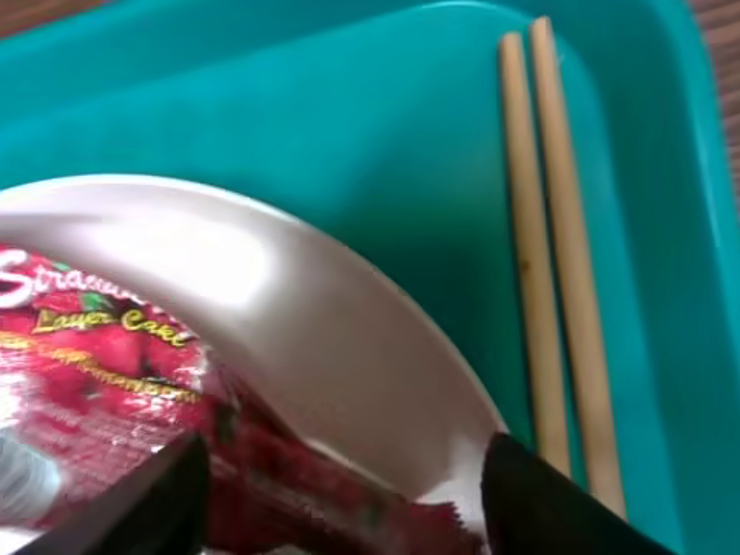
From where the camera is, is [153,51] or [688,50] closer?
[688,50]

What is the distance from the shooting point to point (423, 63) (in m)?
0.122

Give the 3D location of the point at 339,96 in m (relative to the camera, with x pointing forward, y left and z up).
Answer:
(0.125, 0.008, 0.045)

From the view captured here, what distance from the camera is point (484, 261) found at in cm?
12.1

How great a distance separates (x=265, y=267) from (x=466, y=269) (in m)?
0.047

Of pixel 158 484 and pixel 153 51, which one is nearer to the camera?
pixel 158 484

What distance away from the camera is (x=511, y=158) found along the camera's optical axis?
0.387ft

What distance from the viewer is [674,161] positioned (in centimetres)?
10.6

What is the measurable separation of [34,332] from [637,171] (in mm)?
140

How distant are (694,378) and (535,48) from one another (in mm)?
81

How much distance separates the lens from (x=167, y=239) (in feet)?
0.368

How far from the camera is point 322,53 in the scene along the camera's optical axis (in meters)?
0.125

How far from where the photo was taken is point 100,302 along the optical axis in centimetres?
10.8

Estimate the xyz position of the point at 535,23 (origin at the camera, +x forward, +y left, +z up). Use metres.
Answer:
(0.117, -0.038, 0.059)

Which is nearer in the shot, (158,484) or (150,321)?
(158,484)

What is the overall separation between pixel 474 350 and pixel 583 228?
3.8cm

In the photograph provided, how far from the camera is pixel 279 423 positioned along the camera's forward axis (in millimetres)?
108

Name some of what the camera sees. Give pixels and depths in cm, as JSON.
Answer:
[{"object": "chopsticks", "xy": [535, 265], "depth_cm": 11.6}, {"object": "large white plate", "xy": [302, 309], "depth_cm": 11.1}, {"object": "shiny red snack wrapper", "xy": [57, 355], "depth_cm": 10.8}]
